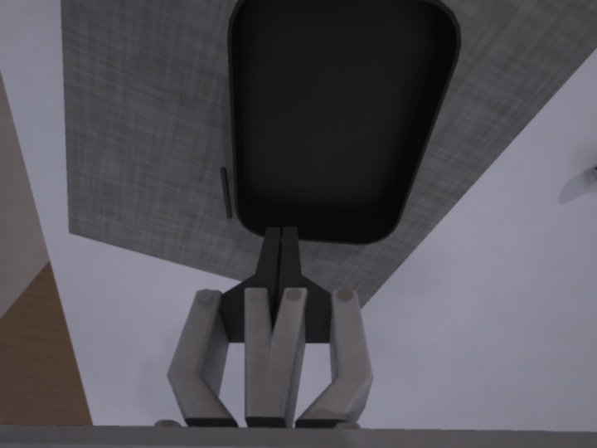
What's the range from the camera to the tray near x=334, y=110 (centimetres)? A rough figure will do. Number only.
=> 22
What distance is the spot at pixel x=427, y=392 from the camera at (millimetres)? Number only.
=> 489
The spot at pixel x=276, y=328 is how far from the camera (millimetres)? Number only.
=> 88
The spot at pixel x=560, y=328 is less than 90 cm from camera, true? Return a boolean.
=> True
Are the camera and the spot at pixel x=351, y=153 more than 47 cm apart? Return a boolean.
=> False
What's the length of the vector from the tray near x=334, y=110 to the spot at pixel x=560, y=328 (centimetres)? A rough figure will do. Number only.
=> 38
